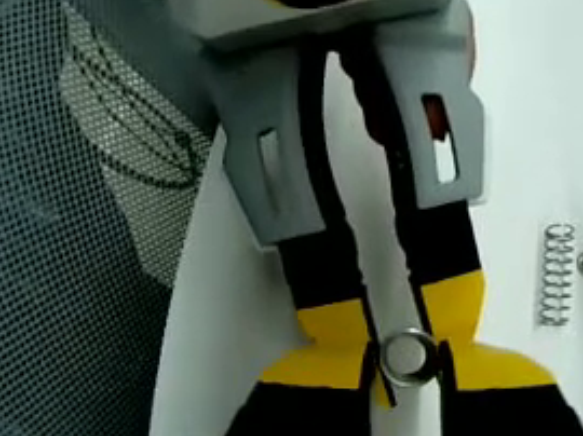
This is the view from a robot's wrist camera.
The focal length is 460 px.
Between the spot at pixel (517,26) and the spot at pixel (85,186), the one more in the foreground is the spot at pixel (85,186).
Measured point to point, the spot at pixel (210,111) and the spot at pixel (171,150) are 3.6 centimeters apart.
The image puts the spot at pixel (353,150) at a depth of 24.9 centimeters.
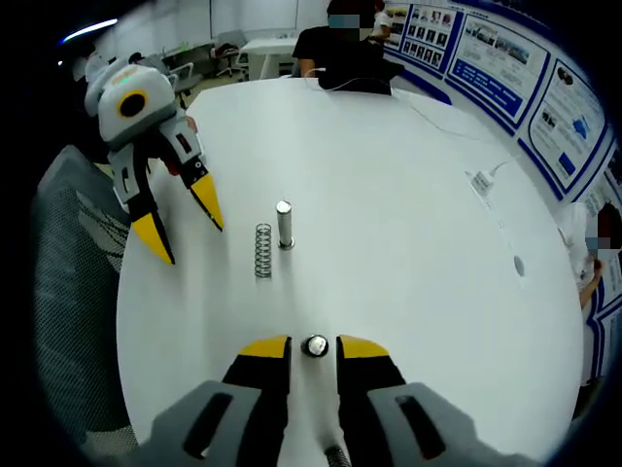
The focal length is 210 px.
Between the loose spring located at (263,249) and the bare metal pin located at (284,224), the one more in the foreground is the bare metal pin.
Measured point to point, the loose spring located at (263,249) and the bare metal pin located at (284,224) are 4.5 centimeters apart.
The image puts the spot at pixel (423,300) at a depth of 18.6 centimeters.
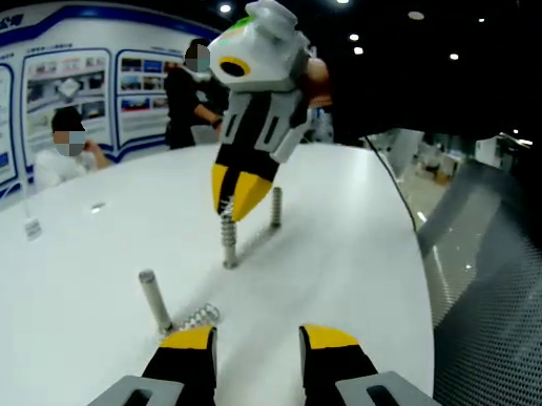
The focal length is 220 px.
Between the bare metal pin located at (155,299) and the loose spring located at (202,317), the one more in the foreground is the bare metal pin.
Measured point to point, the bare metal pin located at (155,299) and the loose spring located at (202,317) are 4.6 centimeters apart.
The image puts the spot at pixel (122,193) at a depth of 46.2 centimeters.
